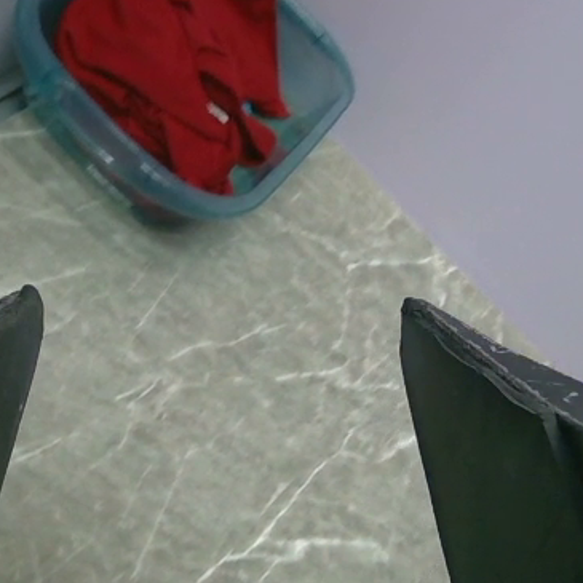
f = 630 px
What's the z-distance of the cloth near (170, 43) from the camera?
535 mm.
Align with the cloth near (170, 43): left or right?
Left.
